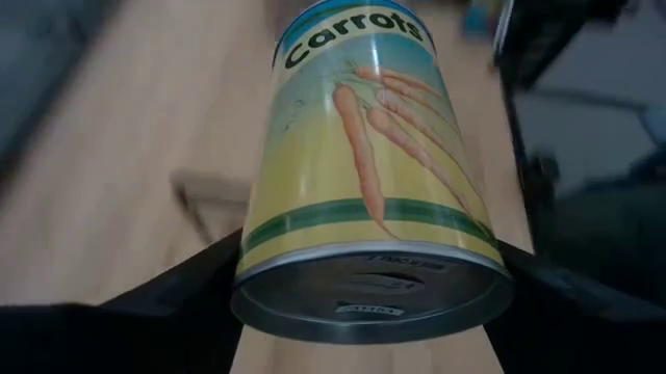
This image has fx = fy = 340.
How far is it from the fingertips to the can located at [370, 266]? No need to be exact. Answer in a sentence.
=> The can located at [370, 266] sits 4 cm from the gripper's fingertips.
